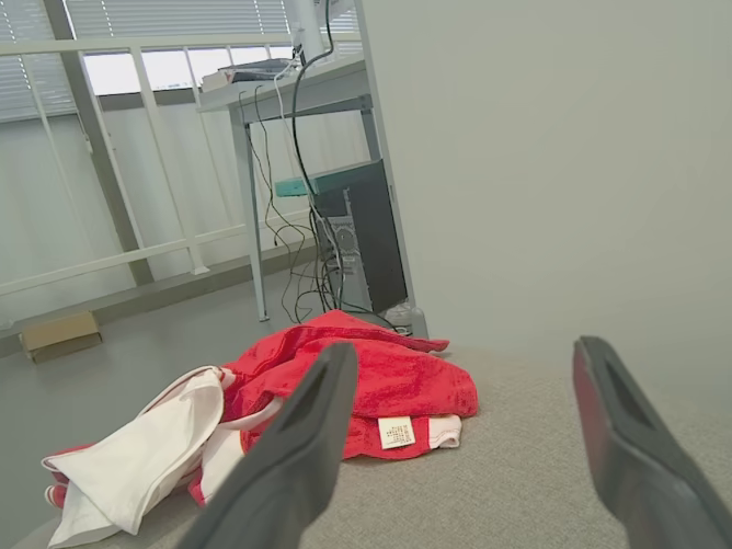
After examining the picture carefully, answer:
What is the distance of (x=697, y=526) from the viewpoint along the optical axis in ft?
0.208

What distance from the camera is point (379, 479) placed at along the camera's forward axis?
1.263 ft

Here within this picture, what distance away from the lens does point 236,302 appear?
7.277 ft

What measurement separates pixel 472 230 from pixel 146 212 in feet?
5.335

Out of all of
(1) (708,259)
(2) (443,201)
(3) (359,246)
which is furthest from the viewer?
(3) (359,246)

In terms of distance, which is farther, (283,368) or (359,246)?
(359,246)

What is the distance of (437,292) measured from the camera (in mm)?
1042

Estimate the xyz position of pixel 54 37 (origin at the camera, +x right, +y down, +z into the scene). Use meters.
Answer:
(-0.996, -0.767, 1.886)

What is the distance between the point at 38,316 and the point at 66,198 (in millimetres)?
419

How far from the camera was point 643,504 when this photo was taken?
0.071 m

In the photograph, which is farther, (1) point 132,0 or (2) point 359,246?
(1) point 132,0

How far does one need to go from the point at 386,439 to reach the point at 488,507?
106 mm

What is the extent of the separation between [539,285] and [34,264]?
186.3 cm

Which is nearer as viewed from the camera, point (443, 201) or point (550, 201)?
point (550, 201)

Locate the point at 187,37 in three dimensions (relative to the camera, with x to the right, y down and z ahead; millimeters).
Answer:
(-625, -848, 2029)

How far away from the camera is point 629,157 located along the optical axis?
62.7 cm

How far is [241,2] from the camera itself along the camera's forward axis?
6.927ft

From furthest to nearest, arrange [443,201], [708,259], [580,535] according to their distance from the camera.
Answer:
[443,201], [708,259], [580,535]

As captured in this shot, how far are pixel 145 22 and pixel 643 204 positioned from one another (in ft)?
6.279

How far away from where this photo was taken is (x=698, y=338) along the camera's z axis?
61.8cm

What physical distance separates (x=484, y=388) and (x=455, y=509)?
0.568 feet

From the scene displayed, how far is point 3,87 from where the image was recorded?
1.884 metres

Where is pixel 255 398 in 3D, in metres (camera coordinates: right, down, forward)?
(-0.081, 0.094, 0.433)
